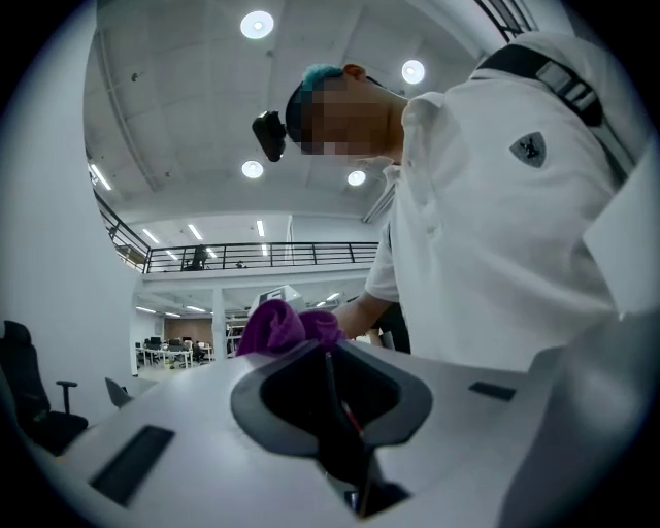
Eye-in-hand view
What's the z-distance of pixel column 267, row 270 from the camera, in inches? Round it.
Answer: Depth: 152 in.
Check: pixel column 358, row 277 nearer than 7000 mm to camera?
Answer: Yes.
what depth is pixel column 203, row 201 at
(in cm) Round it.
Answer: Approximately 397 cm.
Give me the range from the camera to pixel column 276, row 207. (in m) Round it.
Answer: 4.76 m.
